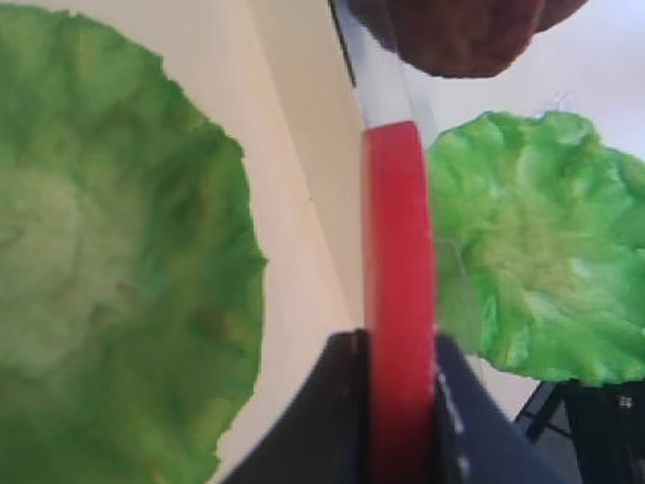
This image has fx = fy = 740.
the spot at x=100, y=186 distance to camera (centimeters): 16.7
the spot at x=100, y=186 / the spot at x=570, y=171 distance (centimeters): 15.9
the spot at x=484, y=191 distance to camera (centimeters): 27.4
